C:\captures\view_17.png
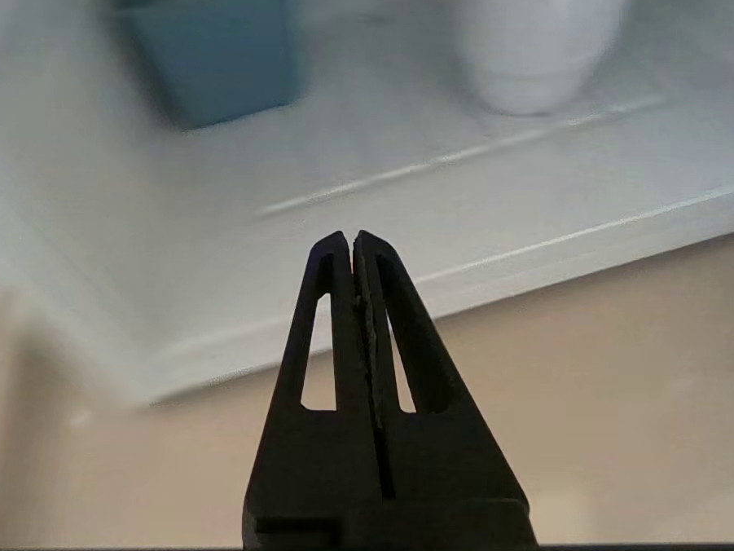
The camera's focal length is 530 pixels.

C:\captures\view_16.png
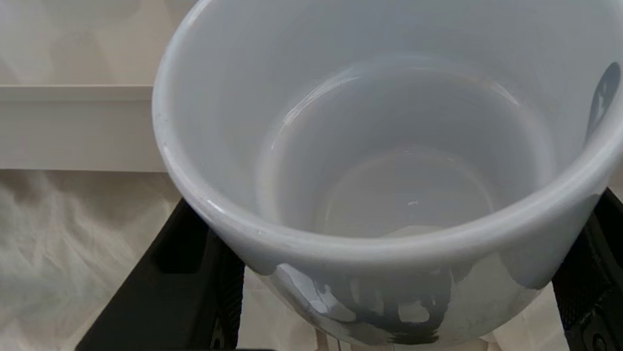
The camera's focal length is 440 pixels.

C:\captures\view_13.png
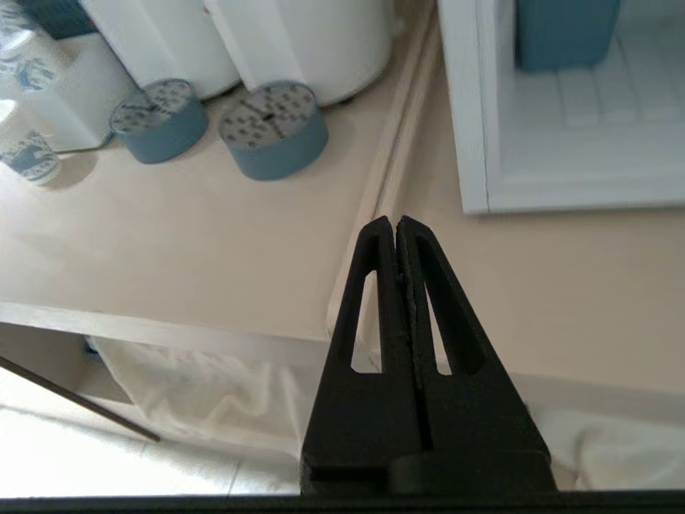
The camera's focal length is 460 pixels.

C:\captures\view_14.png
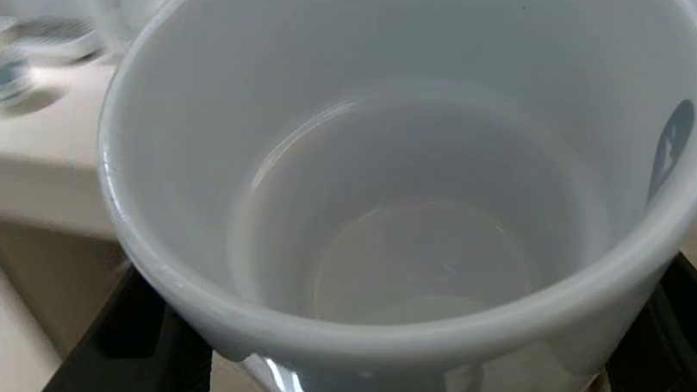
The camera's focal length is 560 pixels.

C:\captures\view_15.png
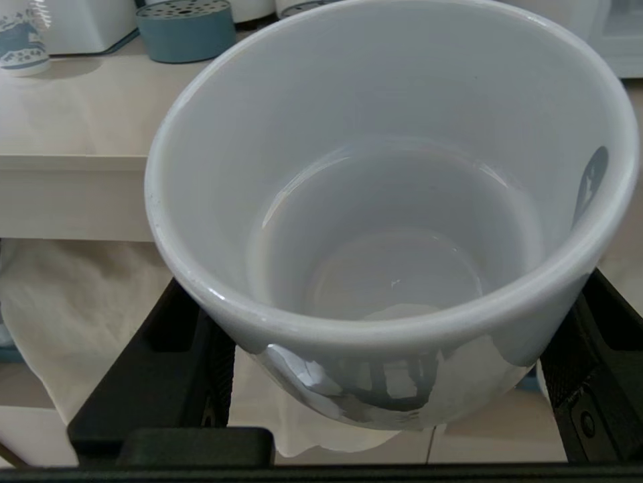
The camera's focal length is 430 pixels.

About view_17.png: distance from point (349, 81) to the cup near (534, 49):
0.110 m
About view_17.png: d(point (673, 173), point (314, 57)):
0.207 m
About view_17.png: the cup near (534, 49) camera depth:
0.241 m
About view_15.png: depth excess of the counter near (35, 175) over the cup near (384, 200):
0.276 m
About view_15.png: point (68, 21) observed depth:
0.563 m
